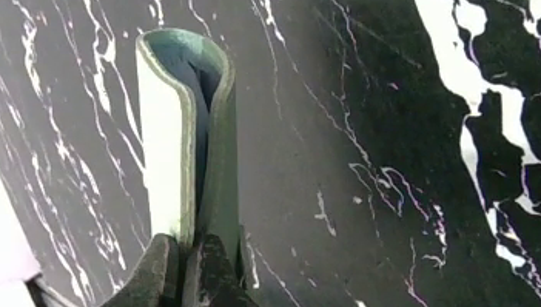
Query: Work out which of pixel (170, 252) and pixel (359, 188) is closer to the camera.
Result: pixel (170, 252)
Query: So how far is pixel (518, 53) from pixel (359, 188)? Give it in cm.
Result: 7.2
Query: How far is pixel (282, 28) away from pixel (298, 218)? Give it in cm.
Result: 6.9
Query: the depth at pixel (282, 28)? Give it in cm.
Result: 20.1
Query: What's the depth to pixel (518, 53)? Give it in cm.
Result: 14.3
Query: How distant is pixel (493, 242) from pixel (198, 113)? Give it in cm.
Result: 8.5
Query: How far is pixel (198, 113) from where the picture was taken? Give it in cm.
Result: 13.1
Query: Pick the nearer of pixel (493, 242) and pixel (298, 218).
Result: pixel (493, 242)
